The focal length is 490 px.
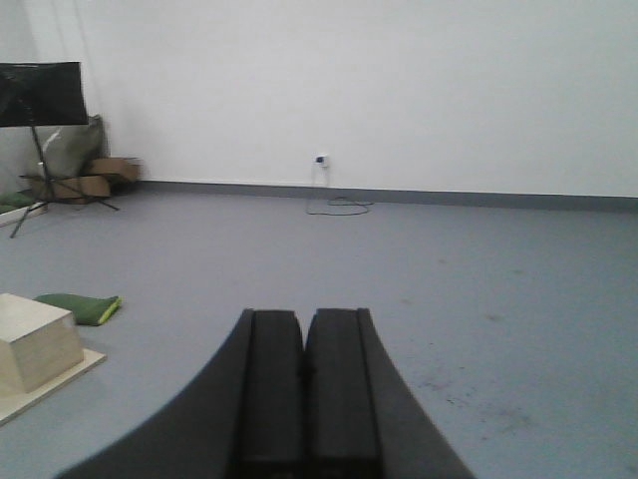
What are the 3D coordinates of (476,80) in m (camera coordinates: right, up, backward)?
(1.032, 0.830, -2.991)

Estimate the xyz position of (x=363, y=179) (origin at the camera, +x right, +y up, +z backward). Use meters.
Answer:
(0.425, 0.283, -3.594)

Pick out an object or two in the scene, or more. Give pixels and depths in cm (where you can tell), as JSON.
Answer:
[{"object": "tripod stand", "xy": [39, 92], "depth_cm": 420.5}, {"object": "loose cable", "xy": [339, 215]}, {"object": "white wall", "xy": [399, 90], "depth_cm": 324.1}]

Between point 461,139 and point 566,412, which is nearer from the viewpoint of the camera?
point 566,412

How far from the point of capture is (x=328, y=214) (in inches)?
131.30

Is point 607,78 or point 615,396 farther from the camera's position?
point 607,78

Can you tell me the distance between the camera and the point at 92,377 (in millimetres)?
1870

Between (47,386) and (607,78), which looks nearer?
(47,386)

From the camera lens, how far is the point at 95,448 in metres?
1.479

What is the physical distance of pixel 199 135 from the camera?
170.11 inches

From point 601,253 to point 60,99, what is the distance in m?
4.229

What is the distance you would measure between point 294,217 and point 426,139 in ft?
3.343

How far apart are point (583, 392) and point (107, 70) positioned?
4560mm

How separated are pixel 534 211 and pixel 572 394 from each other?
1.566m

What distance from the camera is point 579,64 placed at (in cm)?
271.5

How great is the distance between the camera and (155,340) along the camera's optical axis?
206.4 centimetres

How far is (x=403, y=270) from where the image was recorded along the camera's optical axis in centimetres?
230.4

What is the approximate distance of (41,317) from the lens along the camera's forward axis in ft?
6.189
